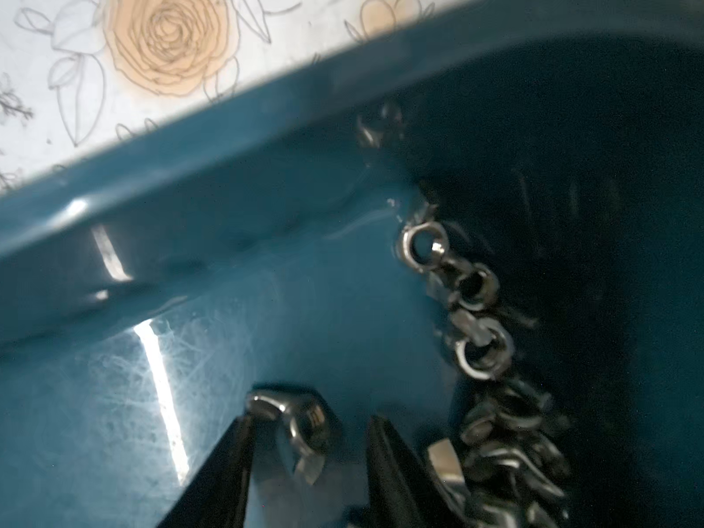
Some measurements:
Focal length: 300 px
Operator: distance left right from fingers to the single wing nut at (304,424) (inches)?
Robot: About 0.1 inches left, I think.
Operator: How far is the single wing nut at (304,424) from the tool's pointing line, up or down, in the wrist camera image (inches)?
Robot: 0.1 inches up.
